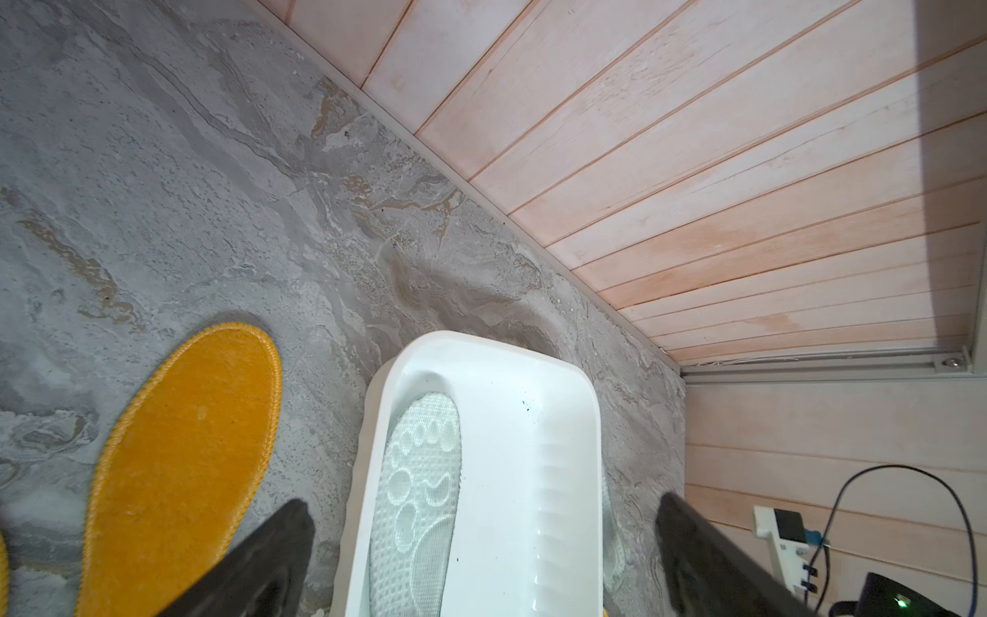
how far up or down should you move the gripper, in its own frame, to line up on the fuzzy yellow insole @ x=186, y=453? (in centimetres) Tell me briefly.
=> Move 7.1 centimetres down.
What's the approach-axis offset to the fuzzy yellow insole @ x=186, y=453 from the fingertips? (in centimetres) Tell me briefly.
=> The fuzzy yellow insole @ x=186, y=453 is 8.5 centimetres ahead.
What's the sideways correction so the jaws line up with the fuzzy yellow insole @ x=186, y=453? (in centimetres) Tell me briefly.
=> Best guess: 17.6 centimetres left.
